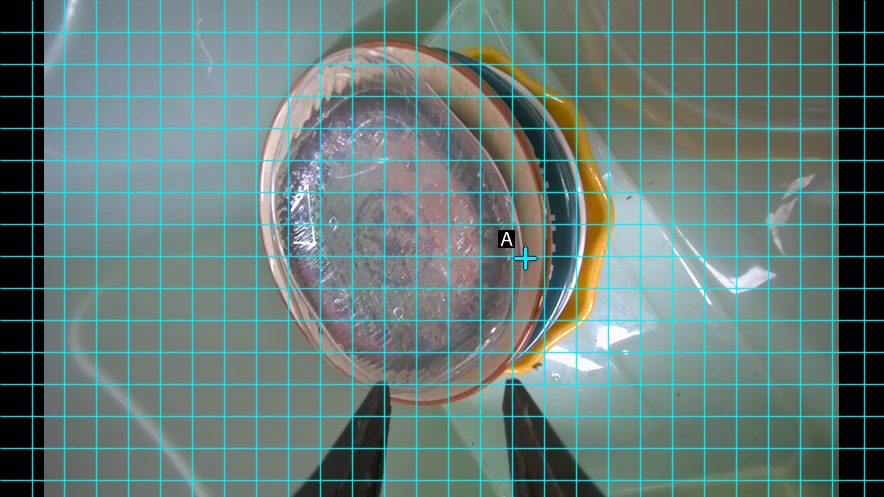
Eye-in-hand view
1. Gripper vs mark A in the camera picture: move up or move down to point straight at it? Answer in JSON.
{"result": "up"}
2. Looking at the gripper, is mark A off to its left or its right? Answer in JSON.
{"result": "right"}
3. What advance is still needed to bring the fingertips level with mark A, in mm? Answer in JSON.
{"result_mm": 46}
